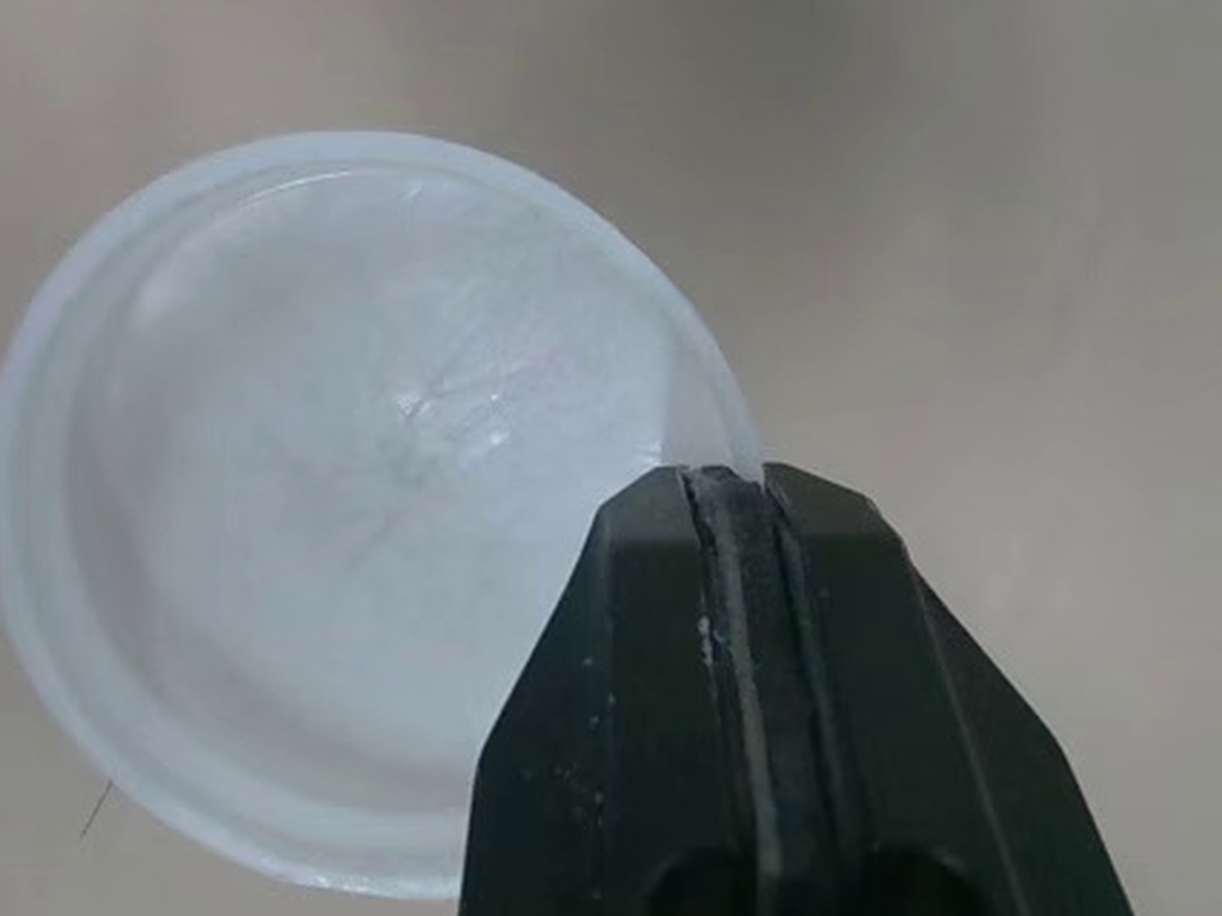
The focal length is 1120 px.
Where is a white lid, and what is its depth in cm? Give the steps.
Location: (324, 402)
Edge pixels: (111, 775), (546, 182)
Size in pixels = √((546 − 111)² + (775 − 182)²) = 735 px
True size ≈ 6.7 cm
Depth = focal length × true size / size in pixels = 1120 × 6.7 / 735 = 10.2 cm
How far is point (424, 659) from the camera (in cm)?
11.4
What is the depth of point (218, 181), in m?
0.104
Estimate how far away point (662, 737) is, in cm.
6.1
